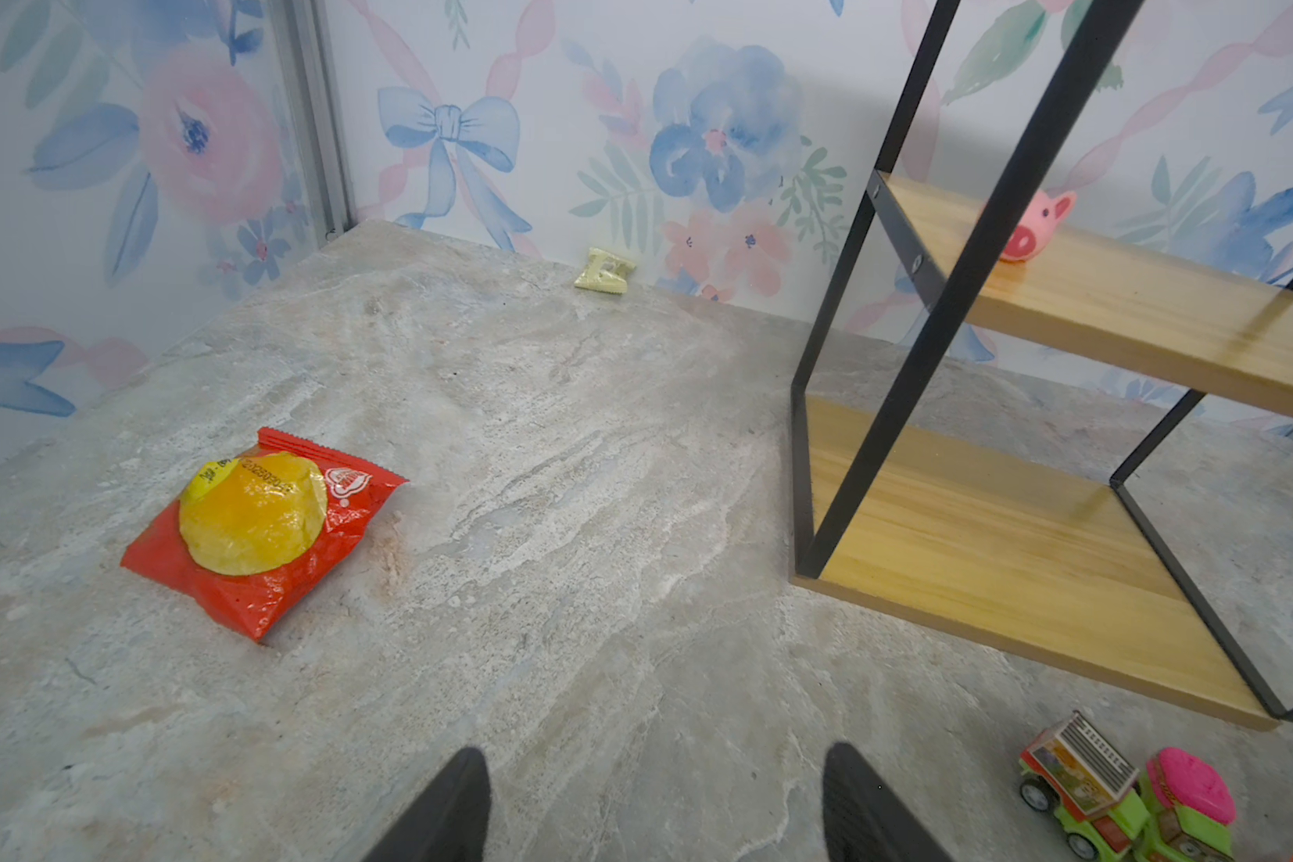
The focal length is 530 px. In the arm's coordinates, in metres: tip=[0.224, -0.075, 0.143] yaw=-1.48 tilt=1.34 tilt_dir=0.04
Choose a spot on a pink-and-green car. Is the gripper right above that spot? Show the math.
Pink-and-green car: at (1161, 813)
Going straight down, the gripper lands: below the image
Offset right in the image ≈ 0.256 m
Offset up in the image ≈ 0.047 m
Image right, in the arm's axes = (cos(yaw), sin(yaw)) = (cos(-1.48), sin(-1.48)) = (0.091, -0.996)
Image up, in the arm's axes = (-sin(yaw), cos(yaw)) = (0.996, 0.091)
Move = offset right · image right + offset up · image up = 0.256 · (0.091, -0.996) + 0.047 · (0.996, 0.091) = (0.070, -0.251) m
New position = tip + move = (0.224, -0.075) + (0.070, -0.251) = (0.294, -0.326) m
Distance to move = √(0.070² + (-0.251)²) = 0.261 m
Lined up (within 0.02 m)? 0.261 ≥ 0.02, so no
